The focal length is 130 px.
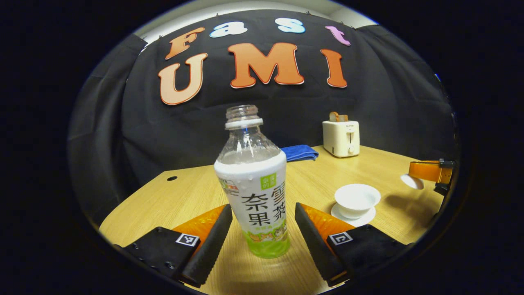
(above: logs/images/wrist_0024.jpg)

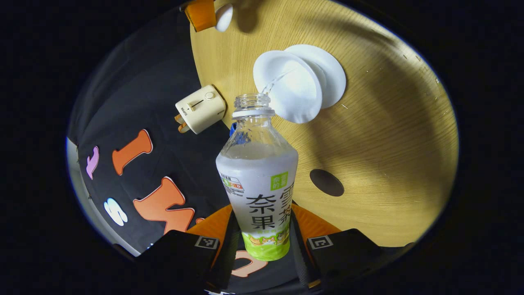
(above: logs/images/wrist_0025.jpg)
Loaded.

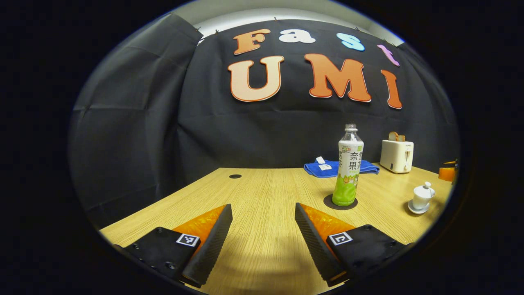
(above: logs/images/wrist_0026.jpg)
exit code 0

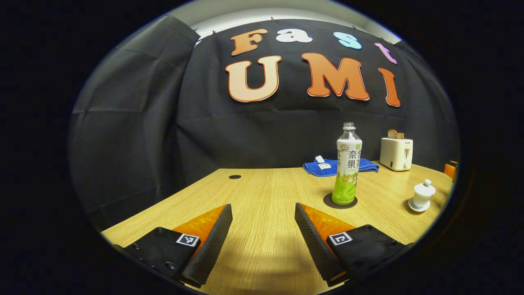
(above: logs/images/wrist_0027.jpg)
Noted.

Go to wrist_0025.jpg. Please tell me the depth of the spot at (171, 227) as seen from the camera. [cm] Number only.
39.7
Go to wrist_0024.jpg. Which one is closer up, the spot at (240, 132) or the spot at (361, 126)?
spot at (240, 132)
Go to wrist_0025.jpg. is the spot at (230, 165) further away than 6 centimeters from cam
yep
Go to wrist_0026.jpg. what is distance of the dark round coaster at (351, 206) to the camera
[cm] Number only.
24.1
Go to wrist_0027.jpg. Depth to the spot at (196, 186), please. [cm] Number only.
42.7
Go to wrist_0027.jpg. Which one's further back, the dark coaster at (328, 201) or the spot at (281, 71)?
spot at (281, 71)
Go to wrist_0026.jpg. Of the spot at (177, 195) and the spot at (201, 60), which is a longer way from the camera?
spot at (201, 60)
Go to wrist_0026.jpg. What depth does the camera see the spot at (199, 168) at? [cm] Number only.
68.1
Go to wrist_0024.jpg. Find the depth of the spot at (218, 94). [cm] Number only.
56.0
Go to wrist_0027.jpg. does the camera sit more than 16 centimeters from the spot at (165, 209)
yep
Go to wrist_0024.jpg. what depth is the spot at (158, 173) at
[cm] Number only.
57.9
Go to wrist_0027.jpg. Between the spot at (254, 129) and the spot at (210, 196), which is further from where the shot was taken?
spot at (254, 129)
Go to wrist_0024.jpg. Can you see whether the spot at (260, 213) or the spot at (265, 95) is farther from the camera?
spot at (265, 95)
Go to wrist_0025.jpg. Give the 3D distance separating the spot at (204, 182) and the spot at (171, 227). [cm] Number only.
33.1
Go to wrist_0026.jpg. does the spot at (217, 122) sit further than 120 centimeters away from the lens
nope
